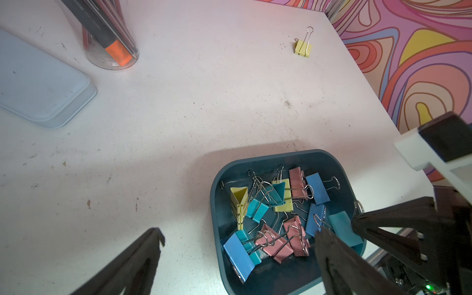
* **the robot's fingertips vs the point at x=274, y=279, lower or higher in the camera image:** higher
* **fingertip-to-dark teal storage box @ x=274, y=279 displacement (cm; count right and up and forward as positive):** [5.2, -17.0, 6.3]
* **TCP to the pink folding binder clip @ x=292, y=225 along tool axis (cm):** 11.3
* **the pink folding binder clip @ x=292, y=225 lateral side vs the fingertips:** right
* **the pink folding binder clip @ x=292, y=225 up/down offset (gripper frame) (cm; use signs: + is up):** -13.2
